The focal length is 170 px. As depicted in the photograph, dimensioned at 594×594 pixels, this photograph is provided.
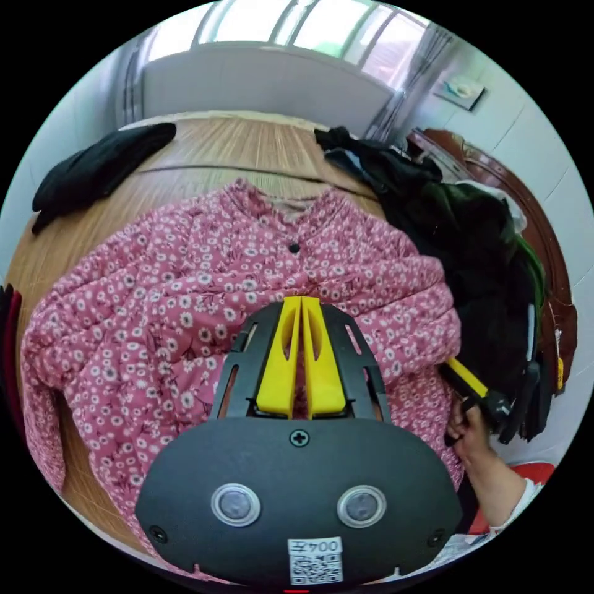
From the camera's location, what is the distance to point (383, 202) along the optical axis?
43.0 centimetres

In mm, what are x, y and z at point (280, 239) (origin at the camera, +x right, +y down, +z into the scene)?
(-28, -91, 239)

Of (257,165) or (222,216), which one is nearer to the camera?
(222,216)

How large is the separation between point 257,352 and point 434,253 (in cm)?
49.3

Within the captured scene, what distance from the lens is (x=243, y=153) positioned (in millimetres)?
355

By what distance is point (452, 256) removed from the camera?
33.6 centimetres

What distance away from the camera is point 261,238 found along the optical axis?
223 millimetres

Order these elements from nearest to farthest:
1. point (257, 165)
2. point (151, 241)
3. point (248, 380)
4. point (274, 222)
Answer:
1. point (248, 380)
2. point (151, 241)
3. point (274, 222)
4. point (257, 165)

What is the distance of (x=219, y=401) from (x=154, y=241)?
0.693ft

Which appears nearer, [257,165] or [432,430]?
[432,430]

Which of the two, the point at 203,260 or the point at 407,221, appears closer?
the point at 203,260

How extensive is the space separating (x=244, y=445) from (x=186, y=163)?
51.8cm

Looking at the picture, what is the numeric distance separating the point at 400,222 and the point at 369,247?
0.246m

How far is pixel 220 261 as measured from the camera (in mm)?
188

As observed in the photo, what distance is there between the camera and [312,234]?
0.260 metres

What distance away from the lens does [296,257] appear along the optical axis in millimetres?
234

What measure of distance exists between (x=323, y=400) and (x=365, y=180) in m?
0.597

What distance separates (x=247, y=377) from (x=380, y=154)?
622 millimetres

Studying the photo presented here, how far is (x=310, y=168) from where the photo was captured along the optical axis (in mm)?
400

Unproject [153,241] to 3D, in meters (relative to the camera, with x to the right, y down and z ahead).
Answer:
(-0.179, -0.075, 0.161)

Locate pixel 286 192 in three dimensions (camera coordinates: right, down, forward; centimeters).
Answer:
(-2.9, -22.8, 31.8)

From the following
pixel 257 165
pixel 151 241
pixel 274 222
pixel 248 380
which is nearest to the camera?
pixel 248 380

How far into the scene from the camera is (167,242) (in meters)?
0.168
